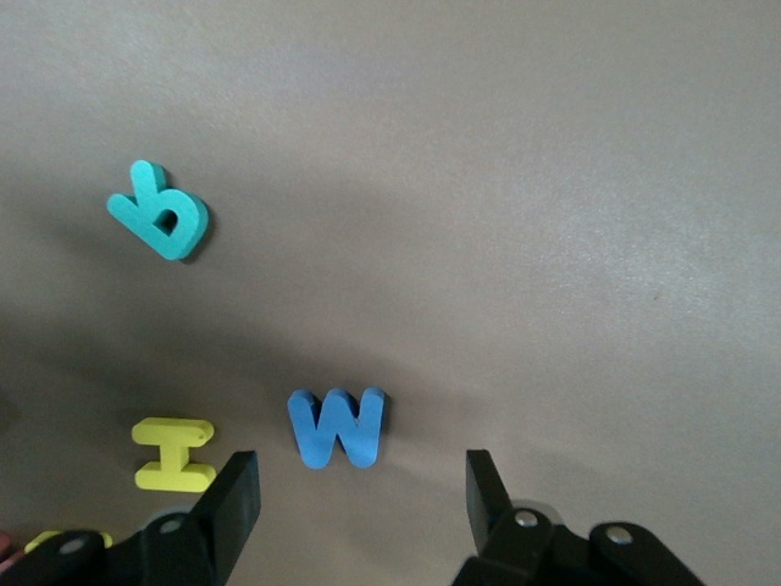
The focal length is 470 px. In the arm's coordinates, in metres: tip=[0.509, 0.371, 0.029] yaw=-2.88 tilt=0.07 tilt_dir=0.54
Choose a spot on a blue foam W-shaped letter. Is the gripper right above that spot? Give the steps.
Blue foam W-shaped letter: at (319, 426)
Where the gripper would land: (370, 434)
Gap right in the image ≈ -0.020 m
Gap up in the image ≈ 0.002 m
Image right, in the arm's axes = (cos(yaw), sin(yaw)) = (cos(-2.88), sin(-2.88)) = (-0.966, -0.259)
Image up, in the arm's axes = (-sin(yaw), cos(yaw)) = (0.259, -0.966)
Move = gap right × image right + gap up × image up = -0.020 × (-0.966, -0.259) + 0.002 × (0.259, -0.966) = (0.020, 0.003) m
New position = tip + move = (0.509, 0.371) + (0.020, 0.003) = (0.529, 0.374) m
Distance to move = √(0.020² + 0.003²) = 0.02022 m
Lined up (within 0.02 m)? 0.02022 ≥ 0.02, so no
